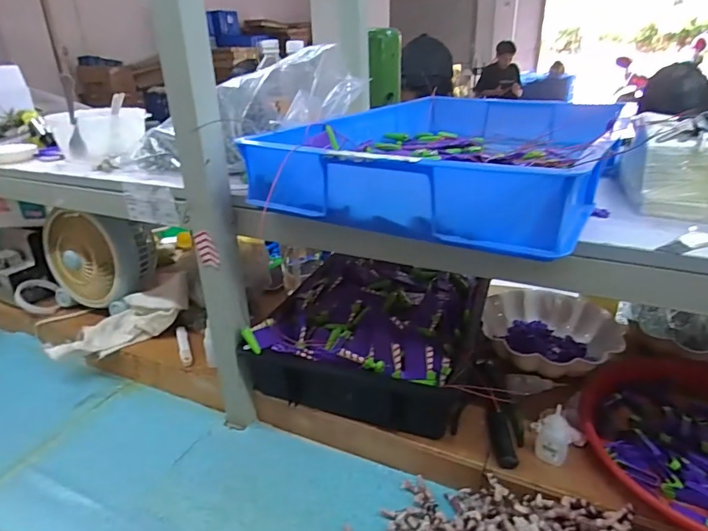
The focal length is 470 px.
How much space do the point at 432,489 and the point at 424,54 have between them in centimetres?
106.5

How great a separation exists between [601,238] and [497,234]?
119mm

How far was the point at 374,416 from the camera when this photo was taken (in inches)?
24.70

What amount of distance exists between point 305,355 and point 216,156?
0.279m

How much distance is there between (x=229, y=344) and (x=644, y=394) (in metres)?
0.587

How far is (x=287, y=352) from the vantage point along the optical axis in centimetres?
63.7

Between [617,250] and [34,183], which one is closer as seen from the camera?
[617,250]

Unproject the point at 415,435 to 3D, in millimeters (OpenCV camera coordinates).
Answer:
(79, 221, 613)

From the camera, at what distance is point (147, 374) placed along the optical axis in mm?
809

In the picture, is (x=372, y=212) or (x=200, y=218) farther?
(x=200, y=218)

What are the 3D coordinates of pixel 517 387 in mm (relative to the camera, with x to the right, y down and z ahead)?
(238, 178, 687)

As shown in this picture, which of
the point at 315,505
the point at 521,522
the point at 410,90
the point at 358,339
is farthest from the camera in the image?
the point at 410,90

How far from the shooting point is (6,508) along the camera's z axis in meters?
0.610

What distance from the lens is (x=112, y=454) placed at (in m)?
0.687

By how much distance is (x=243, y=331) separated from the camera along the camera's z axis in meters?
0.650

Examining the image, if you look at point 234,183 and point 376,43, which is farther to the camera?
point 376,43

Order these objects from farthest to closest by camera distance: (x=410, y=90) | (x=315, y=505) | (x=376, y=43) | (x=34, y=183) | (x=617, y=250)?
(x=410, y=90) > (x=376, y=43) > (x=34, y=183) > (x=315, y=505) > (x=617, y=250)

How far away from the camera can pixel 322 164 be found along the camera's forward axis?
1.560 feet

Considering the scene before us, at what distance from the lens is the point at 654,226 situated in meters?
0.472

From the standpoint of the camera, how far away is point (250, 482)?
632 mm

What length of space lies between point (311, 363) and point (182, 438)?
9.87 inches

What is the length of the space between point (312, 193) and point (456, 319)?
313mm

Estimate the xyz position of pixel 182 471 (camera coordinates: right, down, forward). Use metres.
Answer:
(-0.238, 0.284, 0.654)
